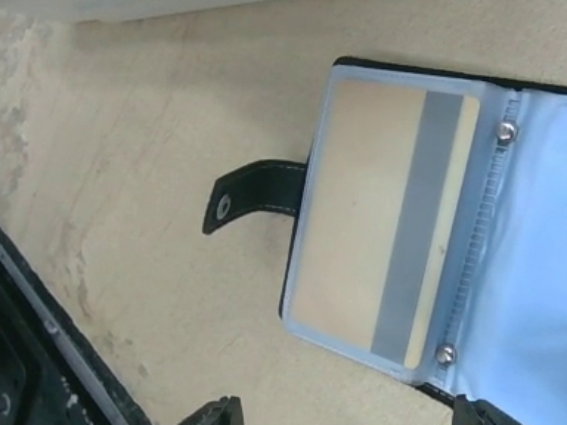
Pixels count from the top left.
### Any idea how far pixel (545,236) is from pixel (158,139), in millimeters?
214 millimeters

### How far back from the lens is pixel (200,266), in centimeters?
30.5 centimeters

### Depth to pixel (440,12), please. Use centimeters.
21.7 centimeters

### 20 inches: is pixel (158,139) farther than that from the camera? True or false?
false

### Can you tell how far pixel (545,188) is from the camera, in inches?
7.0 inches

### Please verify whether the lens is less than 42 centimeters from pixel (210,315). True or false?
true

